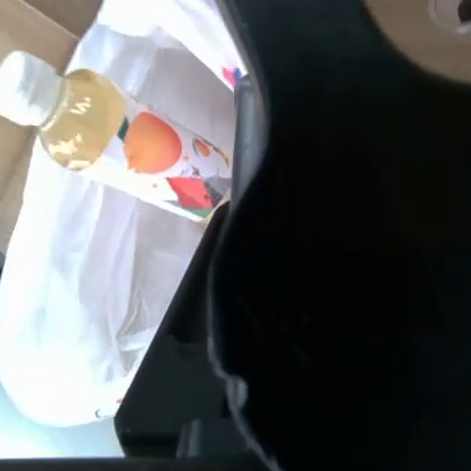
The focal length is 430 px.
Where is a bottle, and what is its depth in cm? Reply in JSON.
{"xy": [111, 139], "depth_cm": 27.4}
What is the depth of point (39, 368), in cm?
33.7
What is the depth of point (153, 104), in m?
0.39
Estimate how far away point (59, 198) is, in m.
0.36
